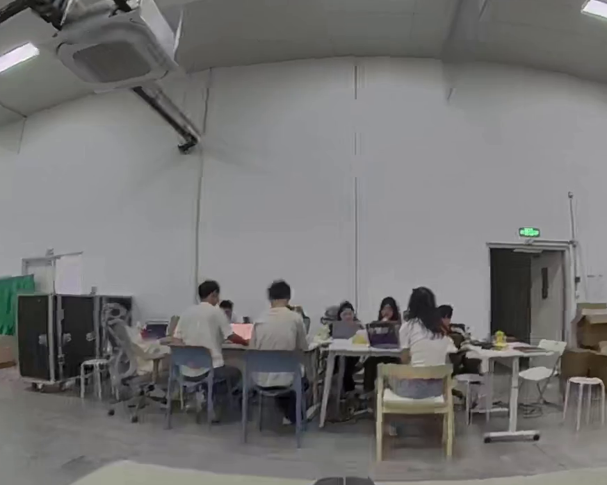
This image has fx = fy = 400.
**Question:** how much farther is the spot at pixel (440, 21) compared to the spot at pixel (384, 466)
Reply in plain English.
**Answer:** Something like 3.09 m.

**Question:** Which lies at a shorter distance from the camera: the spot at pixel (554, 21) or the spot at pixel (135, 281)? Reply in plain English.
**Answer:** The spot at pixel (554, 21) is in front.

**Question:** How far away from the viewer does the spot at pixel (564, 217) sit? Reply in plain English.
**Answer:** The spot at pixel (564, 217) sits about 5.67 m away.

**Question:** Estimate depth: the spot at pixel (492, 265). Reply in plain English.
**Answer:** 5.94 m.

